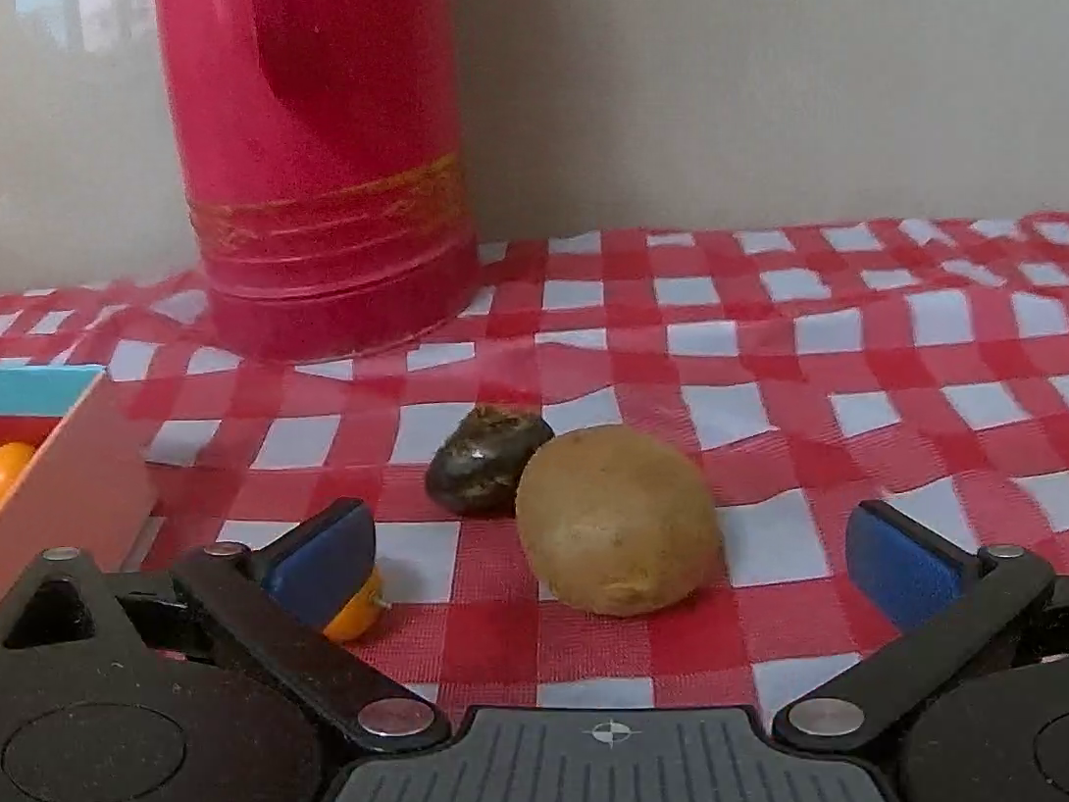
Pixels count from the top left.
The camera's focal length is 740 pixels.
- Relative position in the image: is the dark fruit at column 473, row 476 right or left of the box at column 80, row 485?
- Right
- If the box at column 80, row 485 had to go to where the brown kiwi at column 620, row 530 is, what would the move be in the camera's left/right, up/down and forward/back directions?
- Right by 6.6in; down by 0.1in; back by 0.1in
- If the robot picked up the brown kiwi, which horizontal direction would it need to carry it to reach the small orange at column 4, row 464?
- Left
